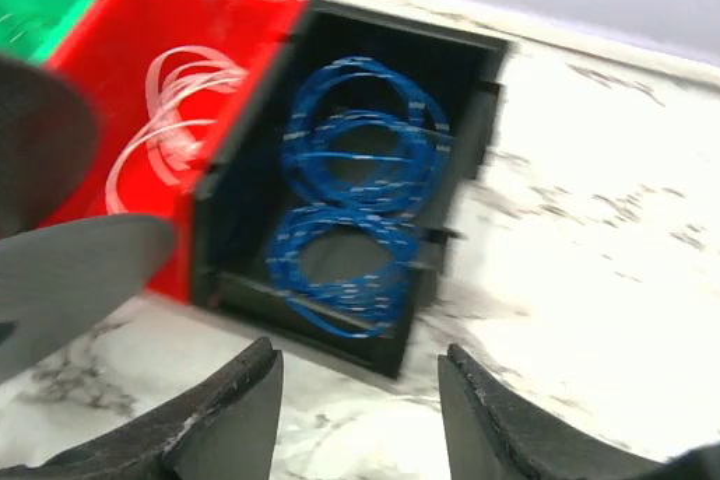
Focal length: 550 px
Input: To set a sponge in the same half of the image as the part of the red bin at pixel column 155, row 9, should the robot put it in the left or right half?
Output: left
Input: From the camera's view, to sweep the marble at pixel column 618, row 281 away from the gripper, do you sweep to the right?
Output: yes
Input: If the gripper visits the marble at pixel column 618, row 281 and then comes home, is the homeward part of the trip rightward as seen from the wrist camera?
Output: no
